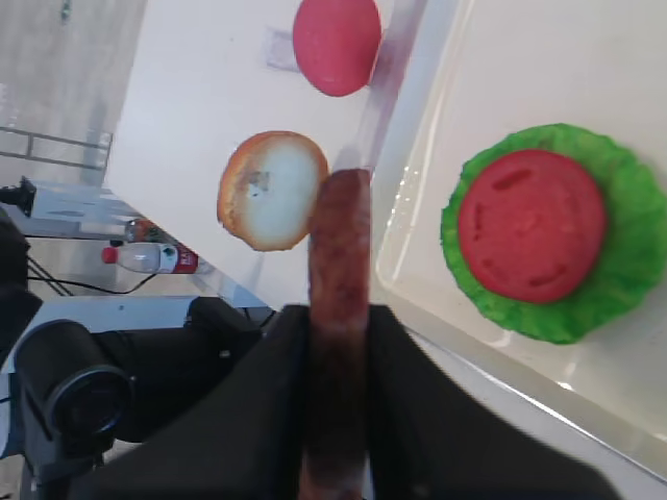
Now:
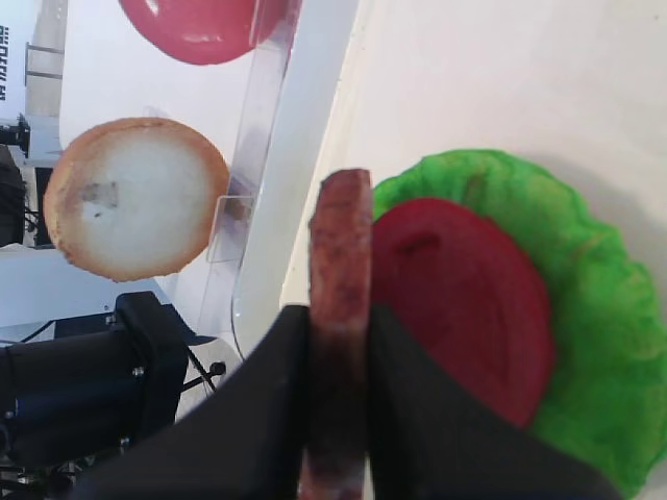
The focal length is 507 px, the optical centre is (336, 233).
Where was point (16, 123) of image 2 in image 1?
[18, 185]
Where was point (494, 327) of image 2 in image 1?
[569, 212]
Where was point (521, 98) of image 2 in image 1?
[562, 102]
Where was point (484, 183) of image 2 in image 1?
[550, 143]
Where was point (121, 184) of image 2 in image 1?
[271, 175]
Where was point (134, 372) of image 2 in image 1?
[221, 354]
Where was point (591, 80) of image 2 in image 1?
[602, 89]
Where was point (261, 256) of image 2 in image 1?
hidden
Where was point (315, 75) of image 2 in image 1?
[414, 101]
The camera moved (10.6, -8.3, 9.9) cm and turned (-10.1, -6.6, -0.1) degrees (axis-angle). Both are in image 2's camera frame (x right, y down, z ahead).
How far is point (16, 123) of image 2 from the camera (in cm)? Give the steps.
Same point in image 1: (18, 185)
Lens distortion: small
Without the rotation = (18, 185) rotated by (10.1, 6.6, 0.1) degrees = (86, 98)
Shift in x = 86 - 16 = 70 px
Pixels from centre = 86 - 336 = -250 px
Depth = (focal length * move right - pixels from centre * move ahead) / shift = (507 * 10.6 - (-250) * 9.9) / 70 = (5374.2 - (-2475)) / 70 = 7849.2 / 70 = 112.1 cm
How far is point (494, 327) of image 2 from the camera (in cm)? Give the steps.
Same point in image 1: (569, 212)
Lens distortion: small
Without the rotation = (569, 212) rotated by (10.1, 6.6, 0.1) degrees = (651, 117)
Shift in y = 117 - 327 = -210 px
Pixels from centre = 117 - 233 = -116 px
Depth = (focal length * move down - pixels from centre * move ahead) / shift = (507 * (-8.3) - (-116) * 9.9) / (-210) = (-4208.1 - (-1148.4)) / (-210) = -3059.7 / (-210) = 14.6 cm
